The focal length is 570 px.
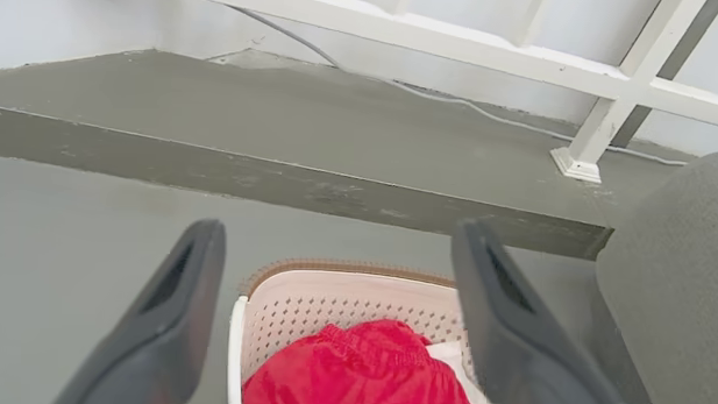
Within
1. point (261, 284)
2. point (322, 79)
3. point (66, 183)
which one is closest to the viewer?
point (261, 284)

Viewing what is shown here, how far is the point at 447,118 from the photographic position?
1.023 m

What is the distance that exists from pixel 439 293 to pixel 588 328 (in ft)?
1.030

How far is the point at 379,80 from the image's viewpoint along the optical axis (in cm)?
105.8

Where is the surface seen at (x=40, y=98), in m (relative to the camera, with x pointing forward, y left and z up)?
(0.726, 0.425, 0.139)

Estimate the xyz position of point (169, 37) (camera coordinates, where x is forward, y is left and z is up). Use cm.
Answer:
(92.3, 31.5, 27.4)

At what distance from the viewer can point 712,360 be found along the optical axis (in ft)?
1.770

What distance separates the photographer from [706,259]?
0.578 meters

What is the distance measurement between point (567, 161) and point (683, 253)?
1.359 feet

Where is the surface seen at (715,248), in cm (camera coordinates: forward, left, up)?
(57.2, -34.7, -4.5)

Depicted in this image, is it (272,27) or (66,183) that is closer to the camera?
(66,183)

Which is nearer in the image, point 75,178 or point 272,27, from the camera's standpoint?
point 75,178

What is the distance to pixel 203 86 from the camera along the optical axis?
86.9 cm

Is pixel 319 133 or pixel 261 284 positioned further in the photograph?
pixel 319 133

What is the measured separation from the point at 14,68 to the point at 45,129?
0.127 m

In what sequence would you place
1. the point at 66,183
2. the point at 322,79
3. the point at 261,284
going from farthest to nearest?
1. the point at 322,79
2. the point at 66,183
3. the point at 261,284

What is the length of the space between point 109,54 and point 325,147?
1.212 ft

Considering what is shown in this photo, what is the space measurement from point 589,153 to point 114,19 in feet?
2.604

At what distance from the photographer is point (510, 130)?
1.050 metres

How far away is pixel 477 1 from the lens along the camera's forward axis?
3.391 ft

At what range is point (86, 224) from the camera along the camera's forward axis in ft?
2.262

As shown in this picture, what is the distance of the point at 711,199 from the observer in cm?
60.3

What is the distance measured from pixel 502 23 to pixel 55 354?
90.4 cm
